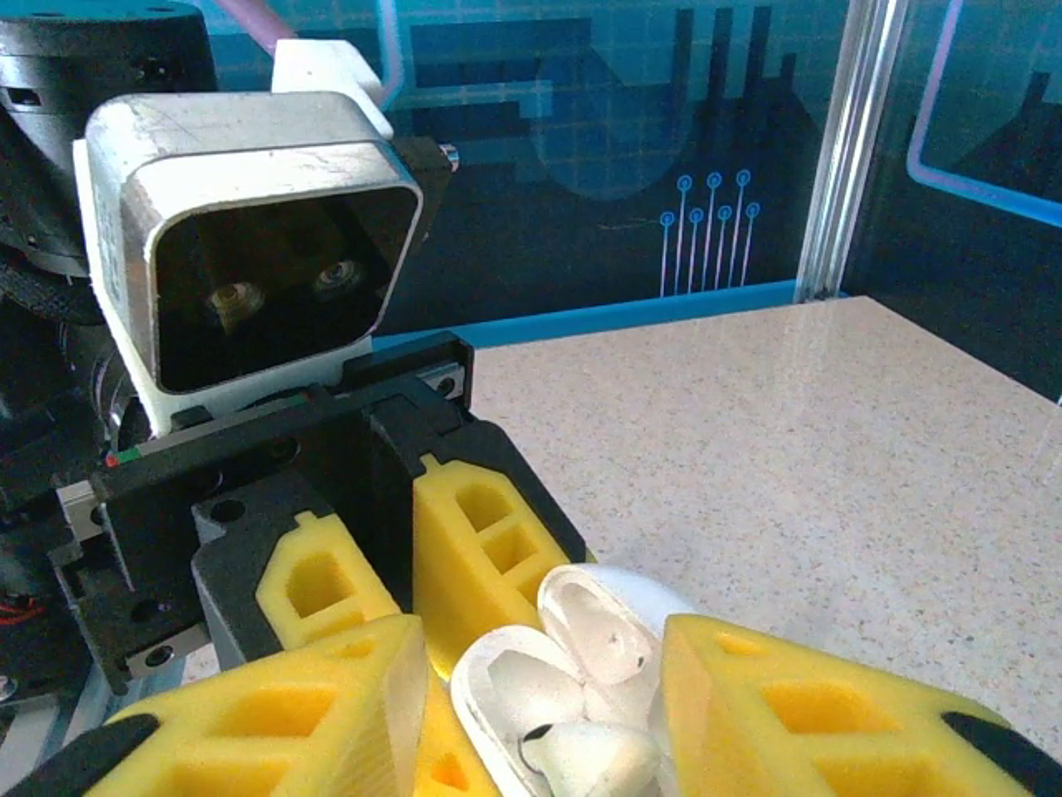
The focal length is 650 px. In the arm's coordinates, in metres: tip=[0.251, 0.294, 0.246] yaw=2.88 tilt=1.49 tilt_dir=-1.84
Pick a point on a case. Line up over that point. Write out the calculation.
Case: at (528, 689)
Going straight down, the gripper lands at: (543, 716)
Error right in the image ≈ -0.003 m
Error up in the image ≈ 0.003 m
Image right, in the arm's axes = (cos(yaw), sin(yaw)) = (cos(2.88), sin(2.88)) = (-0.966, 0.259)
Image up, in the arm's axes = (-sin(yaw), cos(yaw)) = (-0.259, -0.966)
Move = error right * image right + error up * image up = -0.003 * (-0.966, 0.259) + 0.003 * (-0.259, -0.966) = (0.002, -0.004) m
Goal = tip + move = (0.251, 0.294) + (0.002, -0.004) = (0.253, 0.290) m
Length of the move = sqrt(0.002^2 + (-0.004)^2) = 0.004 m
Lined up to begin with (within 0.02 m)? 0.004 < 0.02, so yes
